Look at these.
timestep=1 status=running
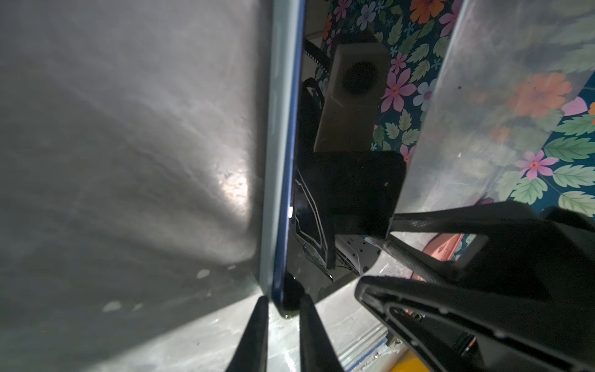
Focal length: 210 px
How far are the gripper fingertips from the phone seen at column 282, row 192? 0.052 metres in a straight line.
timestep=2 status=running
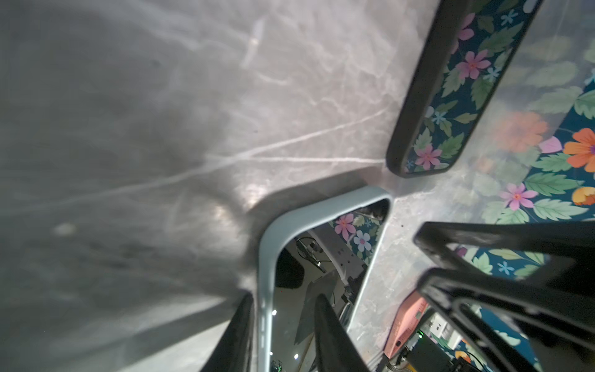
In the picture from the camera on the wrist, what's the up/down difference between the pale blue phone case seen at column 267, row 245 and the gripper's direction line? It's 0.034 metres up.
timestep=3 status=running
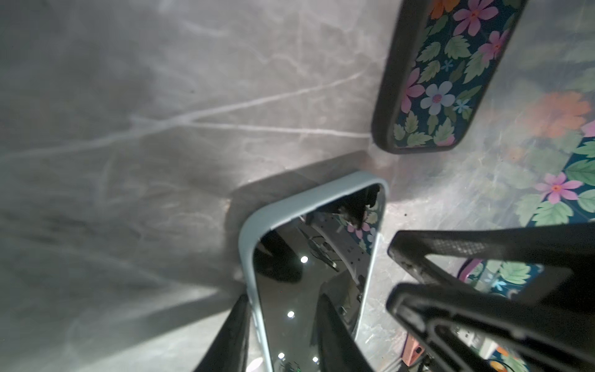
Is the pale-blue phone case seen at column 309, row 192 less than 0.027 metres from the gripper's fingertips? No.
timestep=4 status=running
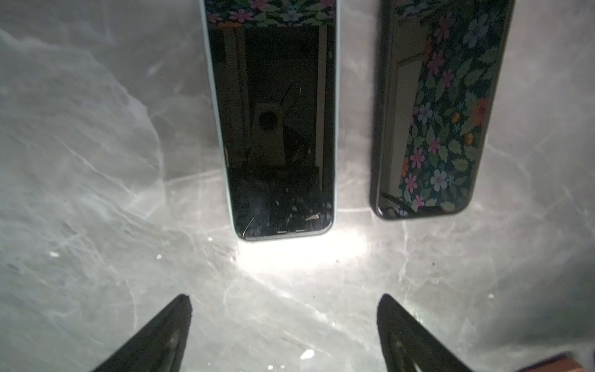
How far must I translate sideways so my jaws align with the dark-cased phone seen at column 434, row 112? About 0.101 metres to the right, I think.
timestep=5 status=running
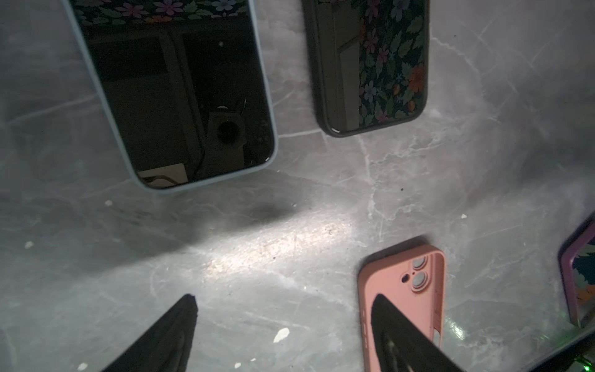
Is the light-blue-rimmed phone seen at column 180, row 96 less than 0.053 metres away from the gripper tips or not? No.
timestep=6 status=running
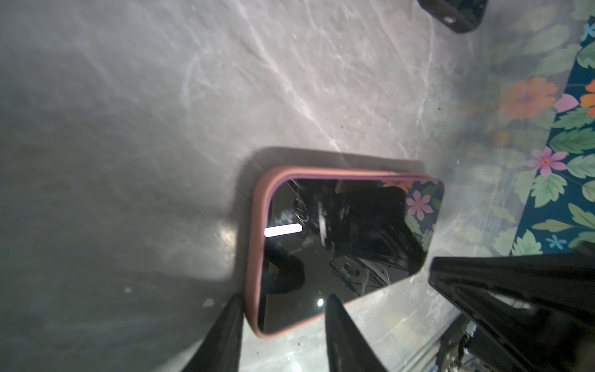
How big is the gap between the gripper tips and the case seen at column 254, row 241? 0.033 metres from the fingertips.
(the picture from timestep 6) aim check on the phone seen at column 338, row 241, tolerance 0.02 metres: No.
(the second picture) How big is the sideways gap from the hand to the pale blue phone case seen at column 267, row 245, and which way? Should be 0.006 metres to the left.
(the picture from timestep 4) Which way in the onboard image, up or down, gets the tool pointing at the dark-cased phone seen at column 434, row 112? Shift up, then it points at the dark-cased phone seen at column 434, row 112.
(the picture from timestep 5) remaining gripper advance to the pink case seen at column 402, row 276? Estimated 0.060 metres.
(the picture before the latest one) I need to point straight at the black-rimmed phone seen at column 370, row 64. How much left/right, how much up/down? Slide 0.051 metres to the right and 0.094 metres up.
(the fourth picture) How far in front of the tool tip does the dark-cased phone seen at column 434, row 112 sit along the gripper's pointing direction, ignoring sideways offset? About 0.080 metres.
